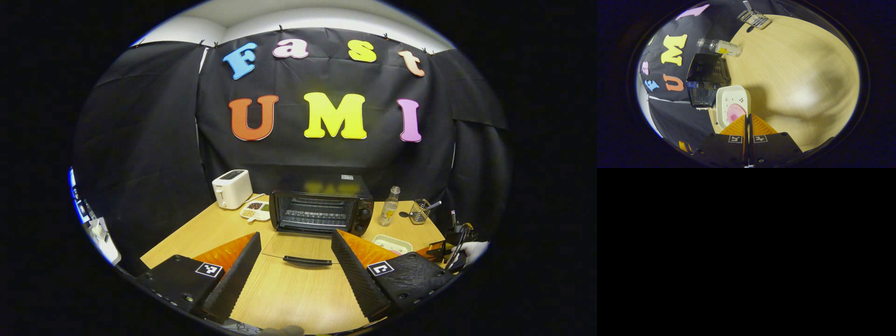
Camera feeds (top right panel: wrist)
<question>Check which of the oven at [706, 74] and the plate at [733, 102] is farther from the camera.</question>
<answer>The oven is the more distant one.</answer>
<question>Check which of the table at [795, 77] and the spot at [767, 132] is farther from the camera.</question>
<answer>The table at [795, 77] is the more distant one.</answer>
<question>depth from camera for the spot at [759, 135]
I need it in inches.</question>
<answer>Roughly 2.5 in.</answer>
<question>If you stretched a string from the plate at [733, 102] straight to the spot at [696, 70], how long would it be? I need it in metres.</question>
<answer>It comes to 0.211 m.</answer>
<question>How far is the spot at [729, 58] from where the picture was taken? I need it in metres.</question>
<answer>The spot at [729, 58] sits about 0.364 m away.</answer>
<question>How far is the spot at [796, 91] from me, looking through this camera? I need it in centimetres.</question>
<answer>Estimated at 11.9 cm.</answer>
